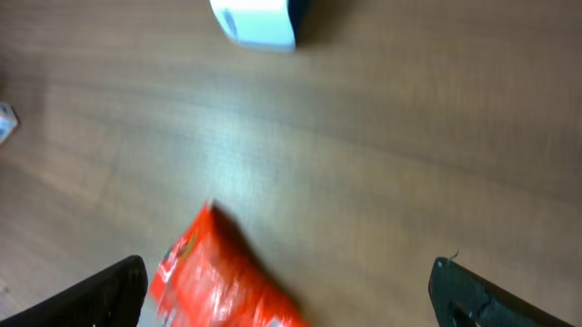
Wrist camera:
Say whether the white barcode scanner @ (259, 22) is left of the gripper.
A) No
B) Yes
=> B
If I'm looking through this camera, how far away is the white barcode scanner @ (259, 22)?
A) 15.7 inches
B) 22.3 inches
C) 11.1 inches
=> C
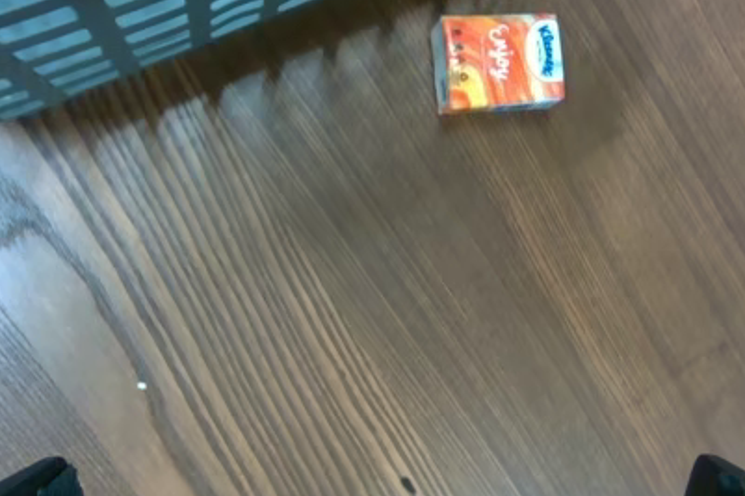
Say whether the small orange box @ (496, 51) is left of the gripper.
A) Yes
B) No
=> B
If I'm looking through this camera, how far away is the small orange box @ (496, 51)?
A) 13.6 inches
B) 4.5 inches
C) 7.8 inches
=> A
